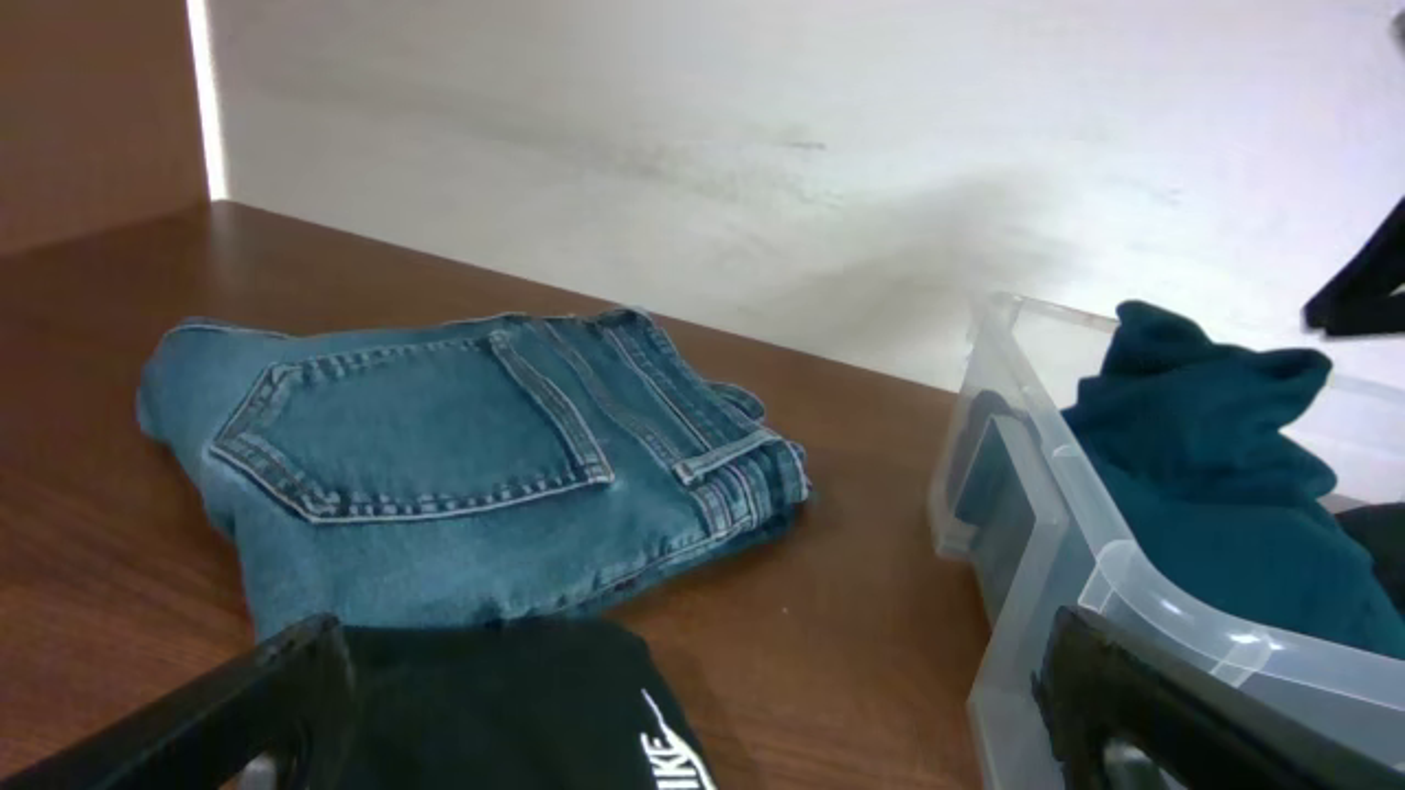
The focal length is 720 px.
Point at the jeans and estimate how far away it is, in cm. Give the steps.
Location: (466, 472)
Opposite edges: (191, 479), (801, 466)
Size in pixels = √((801 - 191)² + (479 - 466)²) = 610 px
Real size ≈ 26.5 cm
Distance from the camera = focal length × real size / size in pixels = 720 × 26.5 / 610 = 31.3 cm
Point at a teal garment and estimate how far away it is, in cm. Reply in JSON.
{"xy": [1188, 404], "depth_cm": 30.5}
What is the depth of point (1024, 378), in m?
0.323
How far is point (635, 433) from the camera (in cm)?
36.8
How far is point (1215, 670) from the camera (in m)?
0.193
